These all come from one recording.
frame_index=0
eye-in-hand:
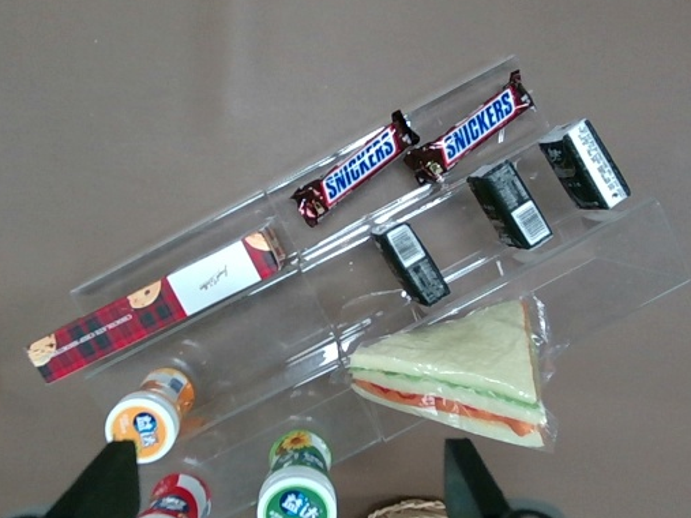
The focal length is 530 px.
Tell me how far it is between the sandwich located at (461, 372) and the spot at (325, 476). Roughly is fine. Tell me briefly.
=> It's about 12 cm.
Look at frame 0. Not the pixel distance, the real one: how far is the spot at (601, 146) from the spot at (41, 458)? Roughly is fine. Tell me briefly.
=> Around 65 cm.
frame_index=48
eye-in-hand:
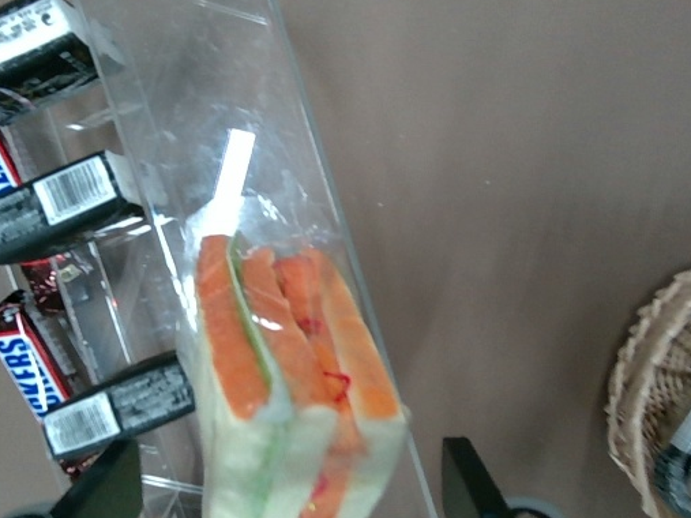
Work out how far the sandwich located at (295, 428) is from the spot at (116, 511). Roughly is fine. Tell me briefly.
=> It's about 5 cm.
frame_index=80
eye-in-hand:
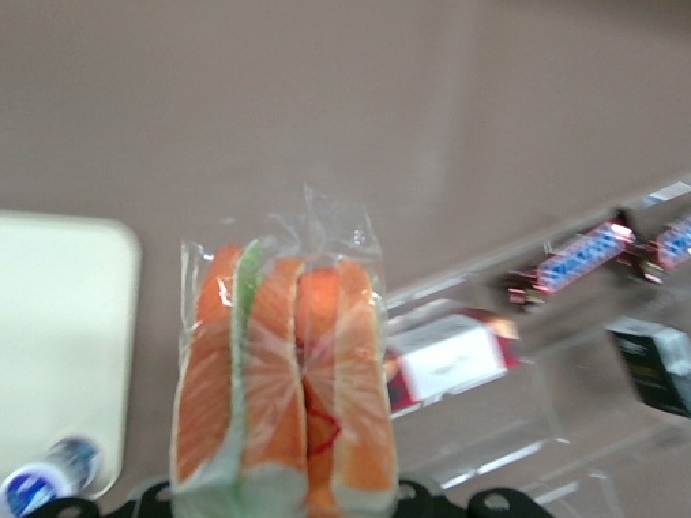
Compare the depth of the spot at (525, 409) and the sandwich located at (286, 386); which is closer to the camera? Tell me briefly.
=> The sandwich located at (286, 386) is closer.
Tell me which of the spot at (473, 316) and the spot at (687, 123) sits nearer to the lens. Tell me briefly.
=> The nearer one is the spot at (473, 316).
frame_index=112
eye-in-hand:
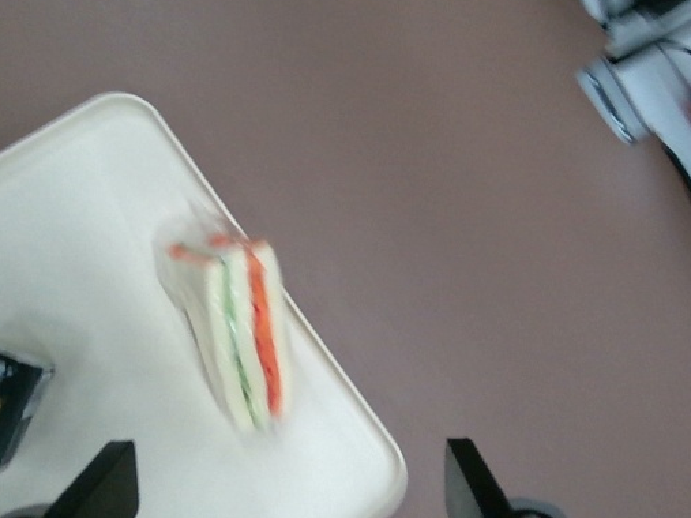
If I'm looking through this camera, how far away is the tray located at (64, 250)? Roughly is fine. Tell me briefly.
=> The camera is 37 cm from the tray located at (64, 250).
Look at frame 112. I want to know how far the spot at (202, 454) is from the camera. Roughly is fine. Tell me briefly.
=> The spot at (202, 454) sits about 37 cm away.
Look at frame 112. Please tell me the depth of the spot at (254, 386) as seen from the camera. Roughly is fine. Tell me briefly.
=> The camera is 37 cm from the spot at (254, 386).
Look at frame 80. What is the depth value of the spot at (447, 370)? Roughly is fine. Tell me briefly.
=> 42 cm or so.
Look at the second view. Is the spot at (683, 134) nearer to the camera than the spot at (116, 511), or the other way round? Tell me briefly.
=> The spot at (116, 511), it seems.
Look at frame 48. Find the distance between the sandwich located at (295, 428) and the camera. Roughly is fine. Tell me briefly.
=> Close to 11 cm.
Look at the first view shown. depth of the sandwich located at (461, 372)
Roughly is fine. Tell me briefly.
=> The camera is 35 cm from the sandwich located at (461, 372).
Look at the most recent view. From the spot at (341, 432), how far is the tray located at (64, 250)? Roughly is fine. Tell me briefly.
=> Looks like 24 cm.
